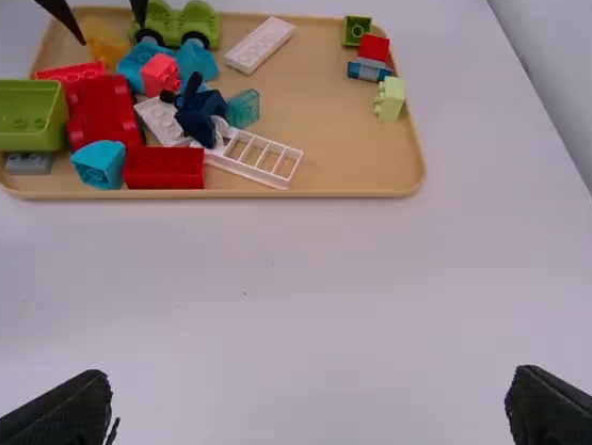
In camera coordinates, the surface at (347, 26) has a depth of 497 mm.
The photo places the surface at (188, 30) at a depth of 452 mm.
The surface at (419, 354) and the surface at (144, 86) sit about 350 mm from each other.
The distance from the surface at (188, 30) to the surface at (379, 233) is 296 mm.
